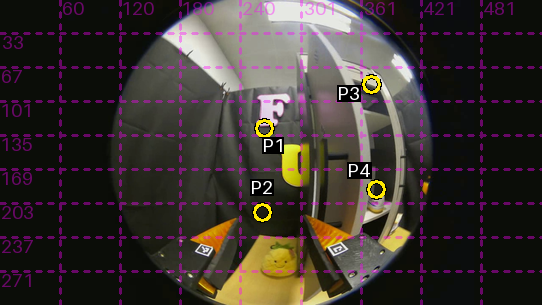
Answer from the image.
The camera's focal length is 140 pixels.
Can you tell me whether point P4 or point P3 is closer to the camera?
point P3
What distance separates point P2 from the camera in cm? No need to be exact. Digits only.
105
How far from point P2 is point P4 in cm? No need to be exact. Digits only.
89
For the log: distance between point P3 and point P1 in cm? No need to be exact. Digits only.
89
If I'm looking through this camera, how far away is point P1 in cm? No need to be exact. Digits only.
112
